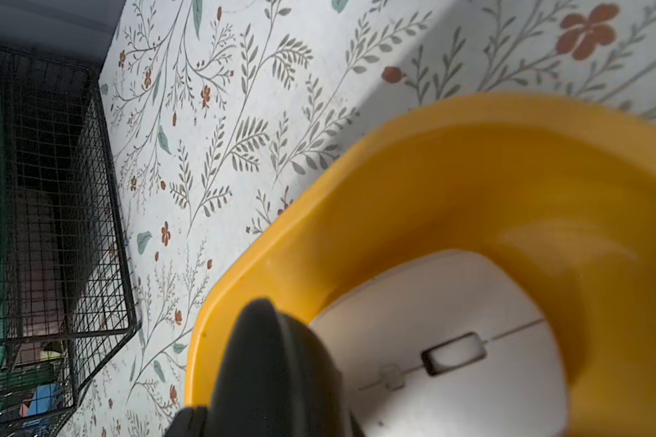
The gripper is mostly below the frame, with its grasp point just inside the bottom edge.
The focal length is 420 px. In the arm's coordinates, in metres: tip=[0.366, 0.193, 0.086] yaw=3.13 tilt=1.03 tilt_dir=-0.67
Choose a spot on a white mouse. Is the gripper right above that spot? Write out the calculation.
White mouse: pixel (437, 337)
Going straight down, the gripper lands at: (399, 383)
Error right in the picture ≈ 0.010 m
Error up in the picture ≈ 0.014 m
Picture right, in the arm's axes = (cos(yaw), sin(yaw)) = (cos(3.13), sin(3.13)) = (-1.000, 0.012)
Picture up, in the arm's axes = (-sin(yaw), cos(yaw)) = (-0.012, -1.000)
Move = error right × picture right + error up × picture up = 0.010 × (-1.000, 0.012) + 0.014 × (-0.012, -1.000) = (-0.010, -0.014) m
Target = tip + move = (0.366, 0.193) + (-0.010, -0.014) = (0.356, 0.179) m
Distance to move = √((-0.010)² + (-0.014)²) = 0.017 m
Lined up (within 0.02 m)? 0.017 < 0.02, so yes
